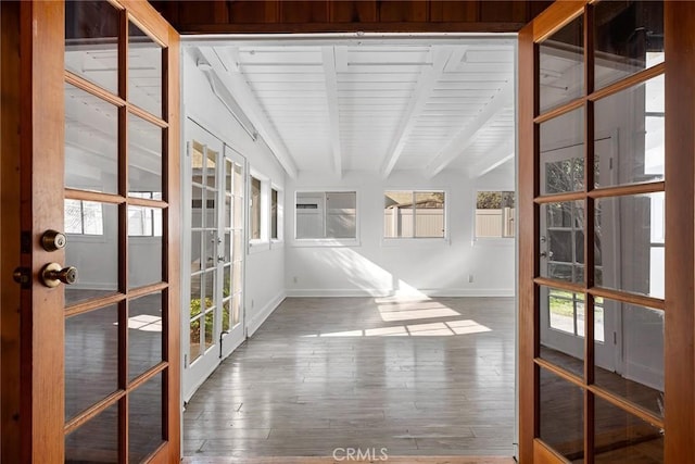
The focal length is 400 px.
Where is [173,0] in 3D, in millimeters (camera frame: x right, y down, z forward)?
(-760, -1009, 1744)

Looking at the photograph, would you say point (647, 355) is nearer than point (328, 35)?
Yes

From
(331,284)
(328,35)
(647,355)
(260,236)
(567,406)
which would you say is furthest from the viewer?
(331,284)

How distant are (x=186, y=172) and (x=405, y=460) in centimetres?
212

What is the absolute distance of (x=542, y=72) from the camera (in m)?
1.64

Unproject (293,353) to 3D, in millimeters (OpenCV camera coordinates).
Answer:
(-514, 1162, 3822)

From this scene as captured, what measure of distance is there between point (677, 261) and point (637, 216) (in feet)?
0.78

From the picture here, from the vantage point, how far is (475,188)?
7.43 metres

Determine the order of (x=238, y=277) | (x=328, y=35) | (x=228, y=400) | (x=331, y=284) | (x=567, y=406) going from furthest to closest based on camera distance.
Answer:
(x=331, y=284)
(x=238, y=277)
(x=228, y=400)
(x=328, y=35)
(x=567, y=406)

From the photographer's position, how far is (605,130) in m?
1.35

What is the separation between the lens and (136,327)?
4.81 ft

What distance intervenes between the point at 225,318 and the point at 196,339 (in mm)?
666

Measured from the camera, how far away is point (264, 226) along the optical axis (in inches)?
233

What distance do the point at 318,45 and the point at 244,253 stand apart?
2.82 m

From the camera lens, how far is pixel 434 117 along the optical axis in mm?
4094

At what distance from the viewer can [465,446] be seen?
2.10m

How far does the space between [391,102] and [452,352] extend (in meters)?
2.39

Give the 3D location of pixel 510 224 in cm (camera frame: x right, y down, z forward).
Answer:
(303, -14, 741)

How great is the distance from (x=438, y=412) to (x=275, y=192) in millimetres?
5278

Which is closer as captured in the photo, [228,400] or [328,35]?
[328,35]

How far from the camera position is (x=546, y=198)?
1.60 metres

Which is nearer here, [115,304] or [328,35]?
[115,304]

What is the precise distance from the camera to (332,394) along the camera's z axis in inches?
110
